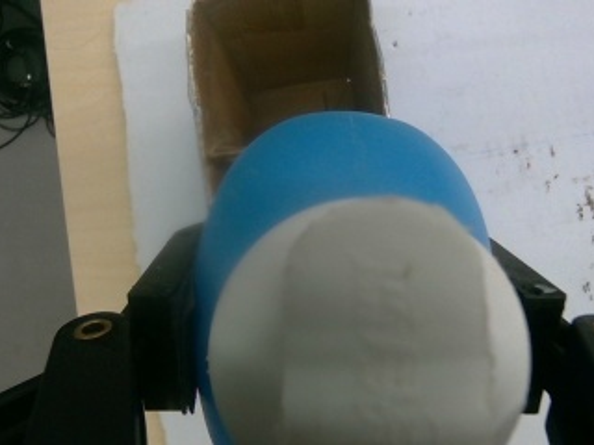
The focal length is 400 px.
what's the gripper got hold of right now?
it's holding a rounded blue and white object between its black fingers.

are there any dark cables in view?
yes, on the left

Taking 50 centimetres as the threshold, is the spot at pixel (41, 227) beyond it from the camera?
yes

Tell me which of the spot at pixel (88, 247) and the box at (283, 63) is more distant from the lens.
the spot at pixel (88, 247)

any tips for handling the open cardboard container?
handle it gently by its sides, since squeezing too hard could crush the cardboard.

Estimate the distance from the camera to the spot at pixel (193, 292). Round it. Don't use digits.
eight centimetres

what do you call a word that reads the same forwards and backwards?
it's called a palindrome, like 'level'.

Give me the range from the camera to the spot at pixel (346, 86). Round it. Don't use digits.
thirty-eight centimetres

